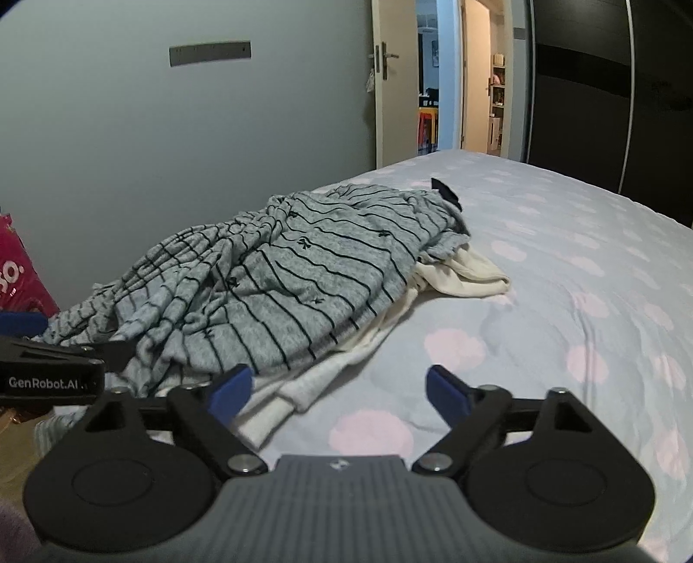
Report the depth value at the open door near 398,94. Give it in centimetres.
192.0 centimetres
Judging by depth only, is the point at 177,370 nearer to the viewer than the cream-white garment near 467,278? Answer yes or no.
yes
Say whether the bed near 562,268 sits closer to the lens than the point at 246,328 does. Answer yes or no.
no
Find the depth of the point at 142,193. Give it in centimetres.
122.1 centimetres
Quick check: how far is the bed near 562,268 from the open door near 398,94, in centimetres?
193.1 centimetres
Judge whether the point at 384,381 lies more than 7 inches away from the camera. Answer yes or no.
yes
